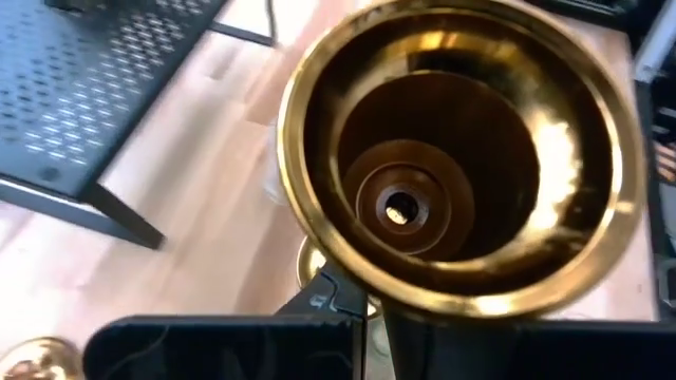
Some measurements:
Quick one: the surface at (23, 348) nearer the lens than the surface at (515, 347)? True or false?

false

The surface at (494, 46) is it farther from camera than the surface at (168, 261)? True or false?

false

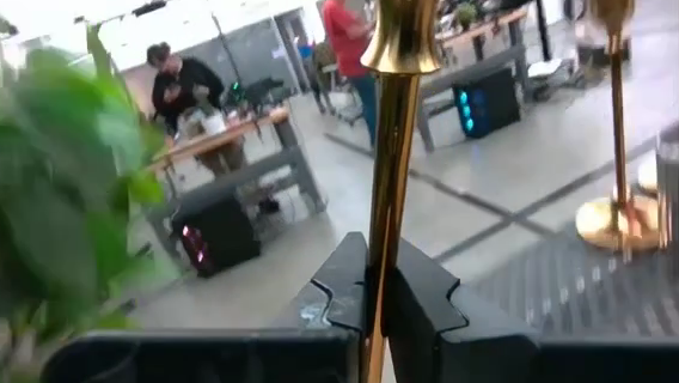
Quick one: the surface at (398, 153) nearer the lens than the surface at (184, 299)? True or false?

true

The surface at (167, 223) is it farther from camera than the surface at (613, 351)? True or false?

true

